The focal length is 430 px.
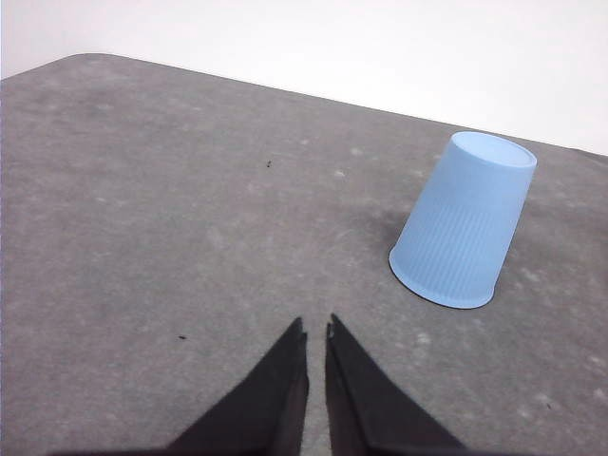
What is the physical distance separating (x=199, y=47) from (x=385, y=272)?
1.707 feet

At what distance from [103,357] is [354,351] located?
18.3 centimetres

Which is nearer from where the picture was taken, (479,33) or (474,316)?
(474,316)

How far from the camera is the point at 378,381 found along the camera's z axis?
89 mm

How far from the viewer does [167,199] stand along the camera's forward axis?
0.373 meters

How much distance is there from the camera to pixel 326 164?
0.491 metres

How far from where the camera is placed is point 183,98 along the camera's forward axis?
58.8 cm

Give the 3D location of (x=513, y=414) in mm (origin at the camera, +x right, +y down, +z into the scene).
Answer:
(113, 108, 250)

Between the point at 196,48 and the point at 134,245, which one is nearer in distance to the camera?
the point at 134,245

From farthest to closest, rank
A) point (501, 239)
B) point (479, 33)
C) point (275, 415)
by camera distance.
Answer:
point (479, 33) > point (501, 239) > point (275, 415)

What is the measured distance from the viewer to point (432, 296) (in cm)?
32.0

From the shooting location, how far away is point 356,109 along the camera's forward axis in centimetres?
68.7

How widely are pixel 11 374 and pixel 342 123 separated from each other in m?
0.501

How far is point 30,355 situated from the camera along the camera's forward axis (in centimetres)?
22.5

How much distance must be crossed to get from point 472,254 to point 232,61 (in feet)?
1.756

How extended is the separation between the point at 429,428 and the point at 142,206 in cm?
33.0

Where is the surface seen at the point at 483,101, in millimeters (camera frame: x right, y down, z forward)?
(265, -201, 689)

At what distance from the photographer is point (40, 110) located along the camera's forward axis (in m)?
0.473

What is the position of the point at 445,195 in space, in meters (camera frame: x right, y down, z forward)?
(0.088, -0.022, 0.296)

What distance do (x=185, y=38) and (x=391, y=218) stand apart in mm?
472

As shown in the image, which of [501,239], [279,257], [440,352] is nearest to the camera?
[440,352]

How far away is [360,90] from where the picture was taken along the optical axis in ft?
2.280

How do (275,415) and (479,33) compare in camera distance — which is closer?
(275,415)
